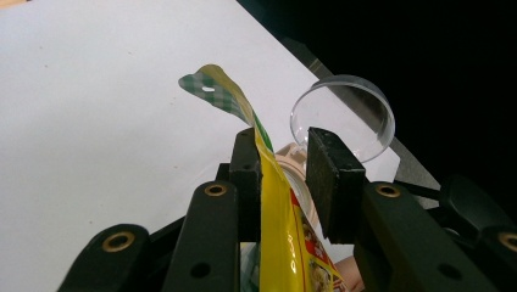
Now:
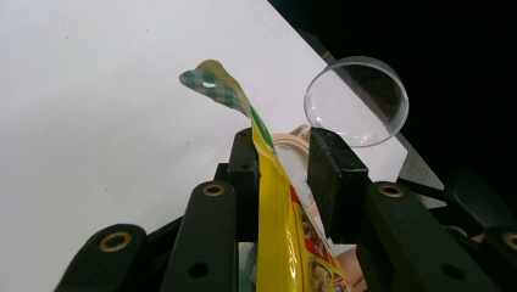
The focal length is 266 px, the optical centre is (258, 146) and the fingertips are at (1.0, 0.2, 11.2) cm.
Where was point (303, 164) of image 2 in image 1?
[293, 184]
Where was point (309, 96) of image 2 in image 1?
[295, 117]
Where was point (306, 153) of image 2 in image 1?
[296, 173]
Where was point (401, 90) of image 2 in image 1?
[387, 109]
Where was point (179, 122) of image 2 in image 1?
[172, 140]
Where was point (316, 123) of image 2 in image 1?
[304, 141]
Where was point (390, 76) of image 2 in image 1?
[375, 95]
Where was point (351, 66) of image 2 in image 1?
[336, 85]
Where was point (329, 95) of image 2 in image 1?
[316, 114]
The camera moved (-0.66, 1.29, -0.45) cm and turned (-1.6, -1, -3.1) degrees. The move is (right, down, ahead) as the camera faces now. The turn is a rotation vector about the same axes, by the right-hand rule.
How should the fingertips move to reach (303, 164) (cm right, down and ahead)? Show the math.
Same point in image 1: (293, 184)
Lens distortion: small
With the camera's turn undone = (293, 184) rotated by (1.6, 1, 3.1) degrees = (296, 178)
Disparity in y = 178 - 164 = 14 px
Pixels from centre = 178 - 146 = 32 px
Depth = (focal length * move down - pixels from centre * move ahead) / disparity = (266 * 1.29 - 32 * (-0.45)) / 14 = (343.14 - (-14.4)) / 14 = 357.54 / 14 = 25.5 cm
Right of the camera = (x - centre x) * depth / focal length = (303 - 258) * 25.5 / 266 = 4.3 cm
Down from the camera = (y - centre y) * depth / focal length = (164 - 146) * 25.5 / 266 = 1.7 cm
Offset = (right, down, depth) - fingertips = (4.3, 1.7, 25.5) - (1.0, 0.2, 11.2) = (3.3, 1.5, 14.3) cm
Would closing now pinch that exact spot? no
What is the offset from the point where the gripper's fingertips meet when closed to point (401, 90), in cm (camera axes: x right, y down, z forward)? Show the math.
Same point in image 1: (387, 109)
Lens distortion: small
With the camera's turn undone = (387, 109) rotated by (1.6, 1, 3.1) degrees = (395, 108)
Disparity in y = 108 - 90 = 18 px
Pixels from centre = 108 - 146 = -38 px
Depth = (focal length * move down - pixels from centre * move ahead) / disparity = (266 * 1.29 - (-38) * (-0.45)) / 18 = (343.14 - 17.1) / 18 = 326.04 / 18 = 18.1 cm
Right of the camera = (x - centre x) * depth / focal length = (401 - 258) * 18.1 / 266 = 9.7 cm
Down from the camera = (y - centre y) * depth / focal length = (90 - 146) * 18.1 / 266 = -3.8 cm
Offset = (right, down, depth) - fingertips = (9.7, -3.8, 18.1) - (1.0, 0.2, 11.2) = (8.7, -4.0, 6.9) cm
Would closing now pinch that exact spot? no
